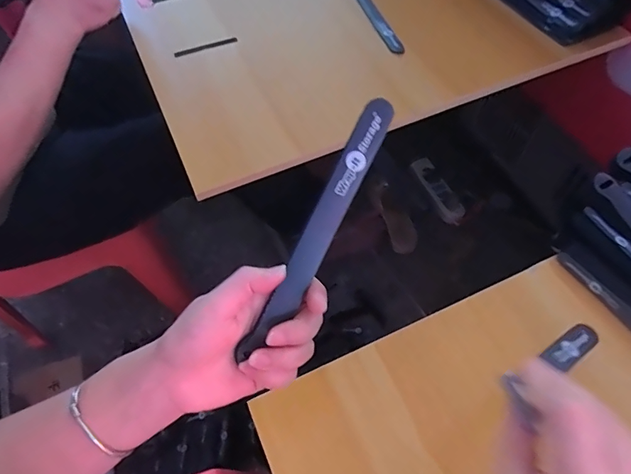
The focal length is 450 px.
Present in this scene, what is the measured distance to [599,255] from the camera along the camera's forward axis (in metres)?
0.433

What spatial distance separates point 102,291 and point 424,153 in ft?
2.822

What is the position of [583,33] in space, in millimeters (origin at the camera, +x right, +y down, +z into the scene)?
(363, -275, 603)

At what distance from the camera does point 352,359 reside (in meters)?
0.398

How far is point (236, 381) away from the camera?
0.981 ft

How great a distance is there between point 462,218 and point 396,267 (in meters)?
0.210

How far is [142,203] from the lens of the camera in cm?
67.0

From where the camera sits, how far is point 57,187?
1.949 ft

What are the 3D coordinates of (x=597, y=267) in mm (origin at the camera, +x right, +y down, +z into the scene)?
(273, 30, 431)

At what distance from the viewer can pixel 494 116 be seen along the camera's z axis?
1.085 metres

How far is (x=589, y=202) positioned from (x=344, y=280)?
2.013 feet

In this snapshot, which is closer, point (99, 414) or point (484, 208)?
point (99, 414)

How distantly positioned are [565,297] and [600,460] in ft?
0.881

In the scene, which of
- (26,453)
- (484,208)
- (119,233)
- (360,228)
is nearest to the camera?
(26,453)

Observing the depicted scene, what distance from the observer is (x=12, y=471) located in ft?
0.912

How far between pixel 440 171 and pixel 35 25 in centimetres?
91.4

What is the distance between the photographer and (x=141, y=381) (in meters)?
0.278

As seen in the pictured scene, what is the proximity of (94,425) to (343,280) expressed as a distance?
0.750 m

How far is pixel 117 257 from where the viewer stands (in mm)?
747

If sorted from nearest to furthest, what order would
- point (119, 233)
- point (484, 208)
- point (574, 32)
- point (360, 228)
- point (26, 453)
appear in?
1. point (26, 453)
2. point (574, 32)
3. point (119, 233)
4. point (360, 228)
5. point (484, 208)

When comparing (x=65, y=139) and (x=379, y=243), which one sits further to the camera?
(x=379, y=243)

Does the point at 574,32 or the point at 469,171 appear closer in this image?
the point at 574,32

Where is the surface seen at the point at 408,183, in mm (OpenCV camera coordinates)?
(219, -124, 1043)
